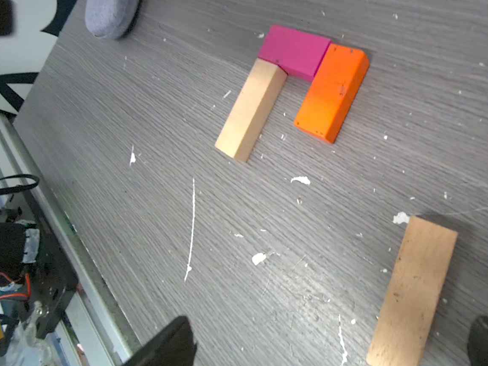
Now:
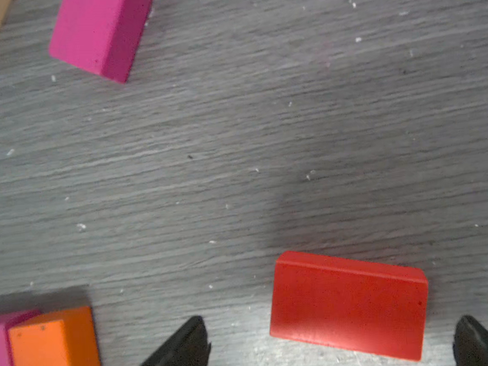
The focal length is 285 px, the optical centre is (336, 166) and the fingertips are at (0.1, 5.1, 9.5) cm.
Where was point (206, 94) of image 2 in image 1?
out of view
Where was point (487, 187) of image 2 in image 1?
out of view
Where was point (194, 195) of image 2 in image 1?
out of view
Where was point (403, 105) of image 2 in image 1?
out of view
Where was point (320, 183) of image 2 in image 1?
out of view
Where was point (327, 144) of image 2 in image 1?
out of view
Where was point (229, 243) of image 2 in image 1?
out of view
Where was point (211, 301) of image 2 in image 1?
[453, 102]
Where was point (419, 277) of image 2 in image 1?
out of view
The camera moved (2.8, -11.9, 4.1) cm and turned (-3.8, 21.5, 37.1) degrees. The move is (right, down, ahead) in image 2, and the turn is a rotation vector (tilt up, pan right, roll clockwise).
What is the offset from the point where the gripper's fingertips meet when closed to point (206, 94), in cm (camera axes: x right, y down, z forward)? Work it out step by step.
Same point in image 1: out of view, so can't triangulate
Estimated depth ≈ 13.2 cm
Right of the camera ≈ -6.0 cm
Down from the camera ≈ -3.1 cm
Offset = (right, down, depth) - fingertips = (-6.0, -3.1, 13.2) - (0.1, 5.1, 9.5) = (-6.1, -8.2, 3.7) cm
Would the fingertips close on that exact spot? no
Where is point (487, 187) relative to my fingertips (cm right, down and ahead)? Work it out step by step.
Same point in image 1: out of view, so can't triangulate
Estimated depth ≈ 11.8 cm
Right of the camera = (x - centre x) × depth / focal length = (487 - 336) × 11.8 / 285 = 6.3 cm
Down from the camera = (y - centre y) × depth / focal length = (187 - 166) × 11.8 / 285 = 0.9 cm
Offset = (right, down, depth) - fingertips = (6.3, 0.9, 11.8) - (0.1, 5.1, 9.5) = (6.2, -4.2, 2.3) cm
Would the fingertips close on that exact spot? no
